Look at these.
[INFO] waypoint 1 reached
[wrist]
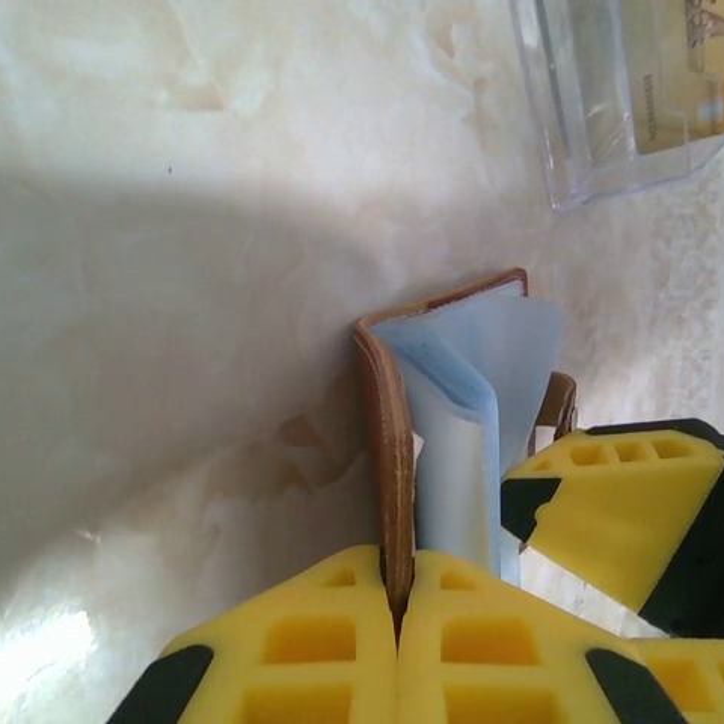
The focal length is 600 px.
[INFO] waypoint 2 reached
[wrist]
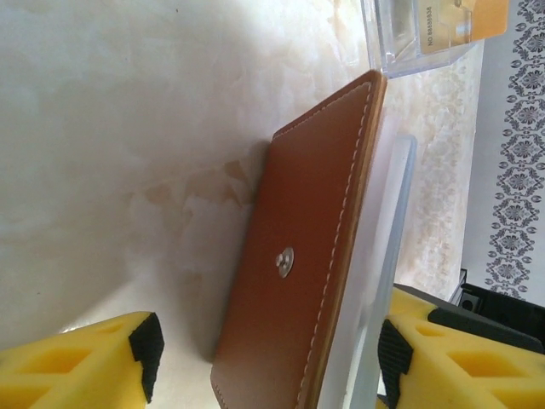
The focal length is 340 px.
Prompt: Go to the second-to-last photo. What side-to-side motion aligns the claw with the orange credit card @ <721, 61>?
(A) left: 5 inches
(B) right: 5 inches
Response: (B) right: 5 inches

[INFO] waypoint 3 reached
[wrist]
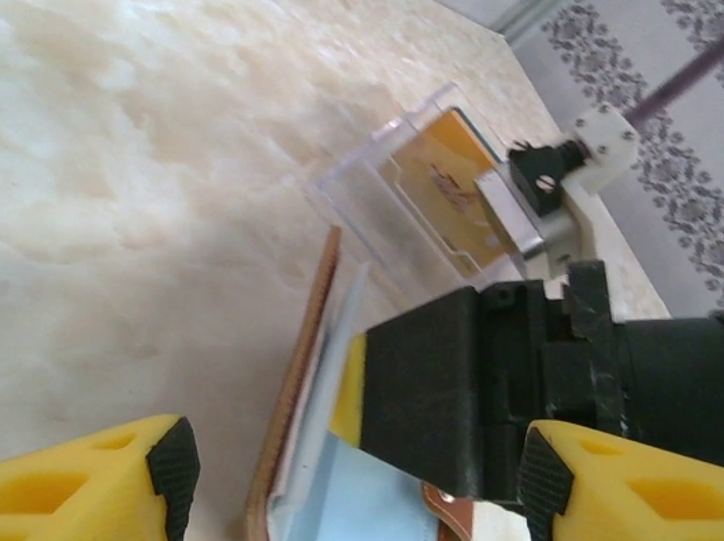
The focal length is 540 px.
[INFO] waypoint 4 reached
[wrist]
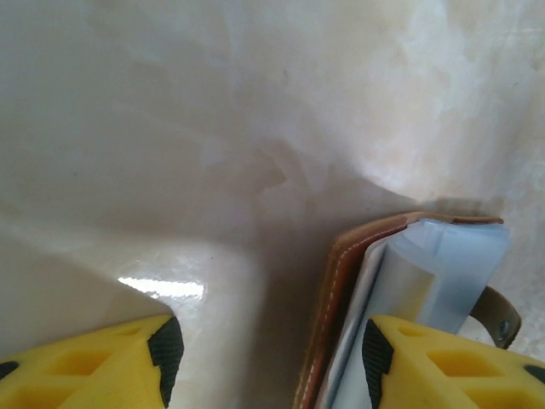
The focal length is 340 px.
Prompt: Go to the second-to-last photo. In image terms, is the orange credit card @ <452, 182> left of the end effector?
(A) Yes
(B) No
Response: (B) No

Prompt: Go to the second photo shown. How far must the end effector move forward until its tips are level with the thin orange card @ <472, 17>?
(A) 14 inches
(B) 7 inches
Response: (B) 7 inches

